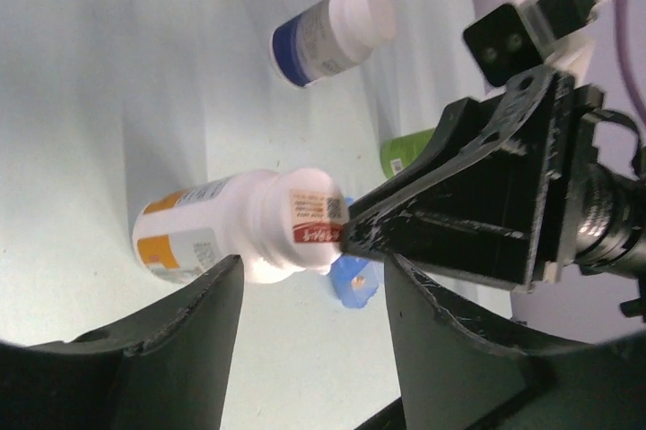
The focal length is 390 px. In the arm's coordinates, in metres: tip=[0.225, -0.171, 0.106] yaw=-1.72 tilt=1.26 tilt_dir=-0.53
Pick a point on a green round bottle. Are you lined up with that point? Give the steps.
Green round bottle: pixel (403, 148)
Spot straight below the gripper: (284, 266)
Gap right in the picture: about 0.220 m
Gap up in the picture: about 0.134 m
Picture right, in the arm's axes = (cos(yaw), sin(yaw)) = (cos(-1.72), sin(-1.72)) = (-0.149, -0.989)
Picture up, in the arm's axes = (-sin(yaw), cos(yaw)) = (0.989, -0.149)
Move = gap right * picture right + gap up * picture up = 0.220 * (-0.149, -0.989) + 0.134 * (0.989, -0.149) = (0.100, -0.238) m
Goal = tip + move = (0.225, -0.171) + (0.100, -0.238) = (0.325, -0.409) m
Distance to move = sqrt(0.100^2 + (-0.238)^2) = 0.258 m
Lined up (within 0.02 m)? 0.258 >= 0.02, so no
